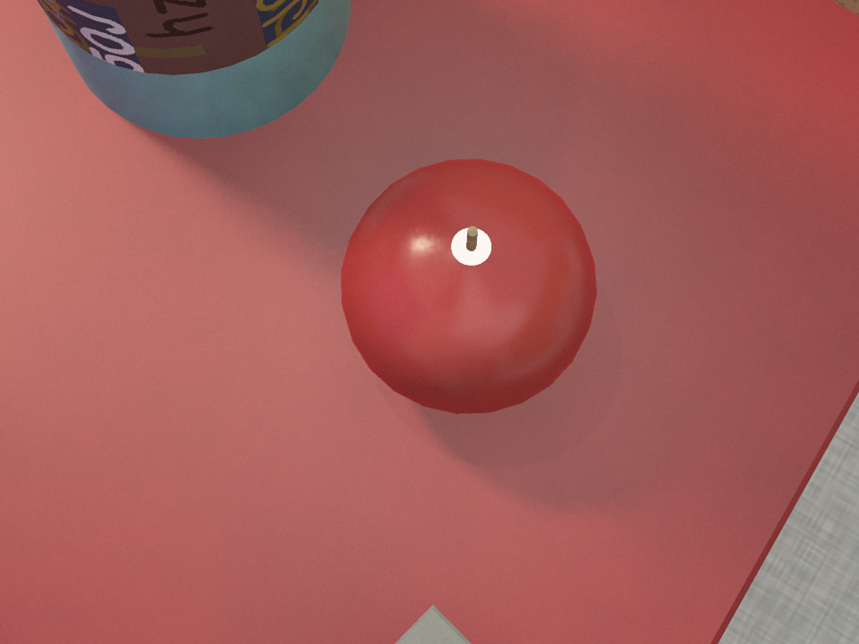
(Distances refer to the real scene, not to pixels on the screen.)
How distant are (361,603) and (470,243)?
10.6cm

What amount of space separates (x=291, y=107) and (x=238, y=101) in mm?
23

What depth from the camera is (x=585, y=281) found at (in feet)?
1.043

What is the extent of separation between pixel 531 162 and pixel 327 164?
6.0 cm

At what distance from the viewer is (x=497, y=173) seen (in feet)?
1.046

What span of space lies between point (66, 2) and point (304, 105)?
0.086 metres

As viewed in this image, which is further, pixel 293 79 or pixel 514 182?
pixel 293 79

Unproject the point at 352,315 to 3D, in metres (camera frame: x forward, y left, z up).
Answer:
(0.321, 0.019, 0.002)

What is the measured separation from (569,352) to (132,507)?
127 mm

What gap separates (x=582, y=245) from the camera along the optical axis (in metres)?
0.320

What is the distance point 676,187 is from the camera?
0.375 m

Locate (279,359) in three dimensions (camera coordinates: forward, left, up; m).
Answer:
(0.360, 0.042, -0.010)

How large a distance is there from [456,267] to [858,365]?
12.9 cm

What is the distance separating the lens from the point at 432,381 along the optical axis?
1.027 feet

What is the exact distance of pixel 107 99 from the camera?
0.375 m

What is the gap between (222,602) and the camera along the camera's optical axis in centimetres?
34.1

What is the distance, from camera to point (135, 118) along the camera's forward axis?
1.236ft

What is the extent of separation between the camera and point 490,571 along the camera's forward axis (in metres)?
0.343

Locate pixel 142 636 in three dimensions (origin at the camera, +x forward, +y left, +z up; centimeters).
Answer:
(33.9, 7.6, -8.3)

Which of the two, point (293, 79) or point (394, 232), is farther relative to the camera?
point (293, 79)
